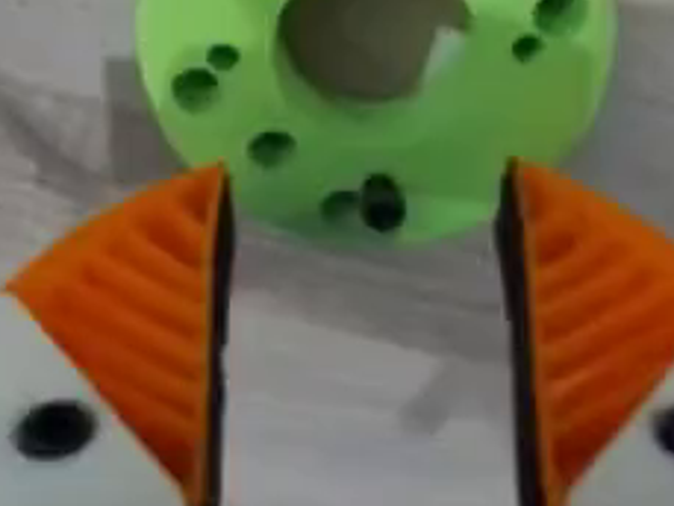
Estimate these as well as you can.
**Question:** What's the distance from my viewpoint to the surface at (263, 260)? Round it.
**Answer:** 25 centimeters

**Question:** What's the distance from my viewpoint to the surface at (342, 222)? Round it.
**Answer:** 22 centimeters

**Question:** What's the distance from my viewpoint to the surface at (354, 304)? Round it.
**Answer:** 25 centimeters

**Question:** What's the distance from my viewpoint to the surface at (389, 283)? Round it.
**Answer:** 25 centimeters

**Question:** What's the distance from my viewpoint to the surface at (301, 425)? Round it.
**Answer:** 28 centimeters

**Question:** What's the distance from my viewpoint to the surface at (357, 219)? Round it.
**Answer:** 22 centimeters

